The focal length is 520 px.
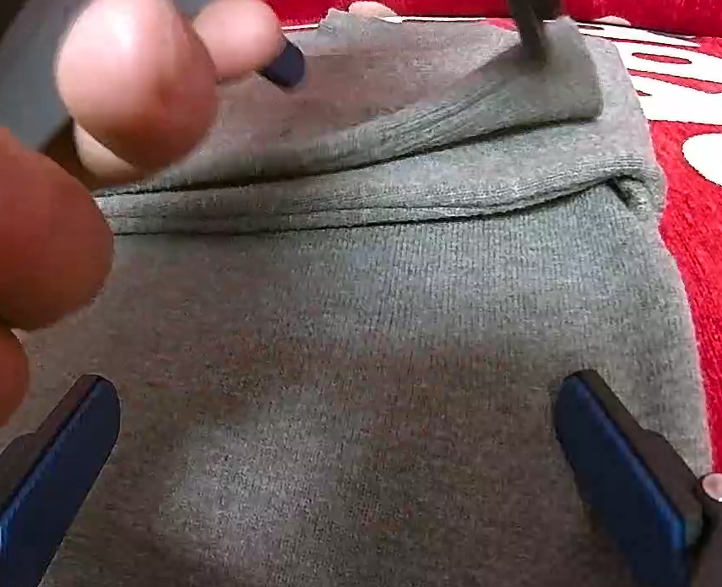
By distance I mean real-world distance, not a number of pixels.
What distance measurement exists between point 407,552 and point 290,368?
5.4 centimetres

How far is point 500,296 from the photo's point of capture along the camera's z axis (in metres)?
0.13

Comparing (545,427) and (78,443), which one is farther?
(545,427)

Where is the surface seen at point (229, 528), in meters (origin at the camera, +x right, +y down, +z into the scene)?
(-0.027, 0.051, 0.102)

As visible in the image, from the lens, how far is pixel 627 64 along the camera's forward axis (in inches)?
10.07

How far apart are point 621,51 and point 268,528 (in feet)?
1.05

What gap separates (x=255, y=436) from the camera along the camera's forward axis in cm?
11.6

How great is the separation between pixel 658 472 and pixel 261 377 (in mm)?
92

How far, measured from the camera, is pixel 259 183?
0.534 ft

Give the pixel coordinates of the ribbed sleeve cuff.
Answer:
[525, 86]

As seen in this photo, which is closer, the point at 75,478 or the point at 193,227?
the point at 75,478

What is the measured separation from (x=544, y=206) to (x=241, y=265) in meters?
0.10

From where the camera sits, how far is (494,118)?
15.6cm

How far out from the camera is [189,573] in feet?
0.31

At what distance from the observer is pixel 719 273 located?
13.5 centimetres

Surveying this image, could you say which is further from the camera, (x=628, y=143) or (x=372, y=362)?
(x=628, y=143)

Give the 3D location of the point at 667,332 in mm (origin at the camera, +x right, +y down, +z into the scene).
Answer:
(75, 12, 112)

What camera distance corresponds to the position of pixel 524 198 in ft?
0.48
